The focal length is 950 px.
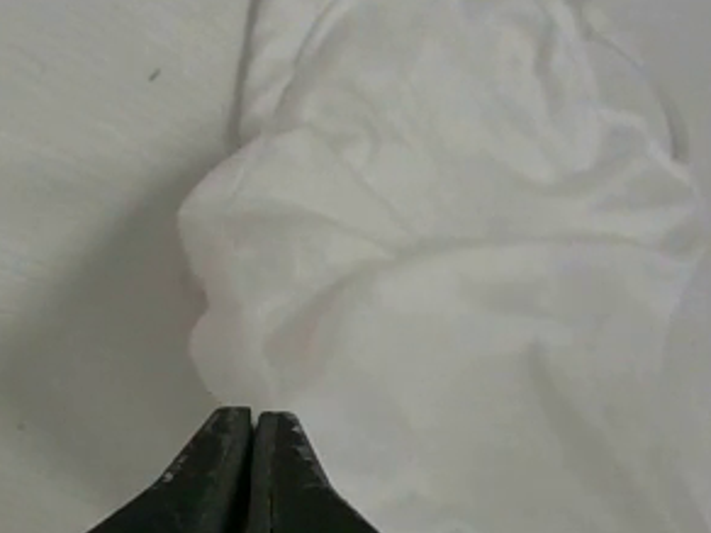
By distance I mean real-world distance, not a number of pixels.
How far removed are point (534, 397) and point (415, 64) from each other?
14.4 centimetres

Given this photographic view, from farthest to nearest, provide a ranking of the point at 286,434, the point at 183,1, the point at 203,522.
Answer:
the point at 183,1 > the point at 286,434 > the point at 203,522

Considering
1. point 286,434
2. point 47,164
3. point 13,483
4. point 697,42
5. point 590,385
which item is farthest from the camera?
point 697,42

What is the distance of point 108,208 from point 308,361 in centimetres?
8.3

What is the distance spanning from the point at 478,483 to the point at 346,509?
0.897ft

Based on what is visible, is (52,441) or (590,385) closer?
(52,441)

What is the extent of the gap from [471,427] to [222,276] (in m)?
0.13

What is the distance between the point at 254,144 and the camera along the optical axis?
1.015 feet

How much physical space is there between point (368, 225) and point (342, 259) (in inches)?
0.81

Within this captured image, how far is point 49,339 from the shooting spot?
0.831 ft

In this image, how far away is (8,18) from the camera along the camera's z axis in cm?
26.2

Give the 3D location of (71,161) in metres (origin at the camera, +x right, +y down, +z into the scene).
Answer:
(-0.081, -0.030, 0.268)

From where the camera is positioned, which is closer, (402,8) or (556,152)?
(402,8)

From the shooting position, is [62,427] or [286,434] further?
[62,427]

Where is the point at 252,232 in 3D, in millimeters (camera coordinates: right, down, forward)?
(-33, -10, 300)

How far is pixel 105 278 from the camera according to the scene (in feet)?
0.88

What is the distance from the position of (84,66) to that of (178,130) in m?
0.04

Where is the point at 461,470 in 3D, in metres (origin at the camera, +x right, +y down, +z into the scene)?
(0.039, 0.077, 0.358)

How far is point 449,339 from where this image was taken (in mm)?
365

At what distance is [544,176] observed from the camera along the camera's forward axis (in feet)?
1.43

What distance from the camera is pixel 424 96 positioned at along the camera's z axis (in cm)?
38.6

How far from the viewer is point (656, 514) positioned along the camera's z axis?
44.0 centimetres

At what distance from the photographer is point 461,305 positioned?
1.220 feet
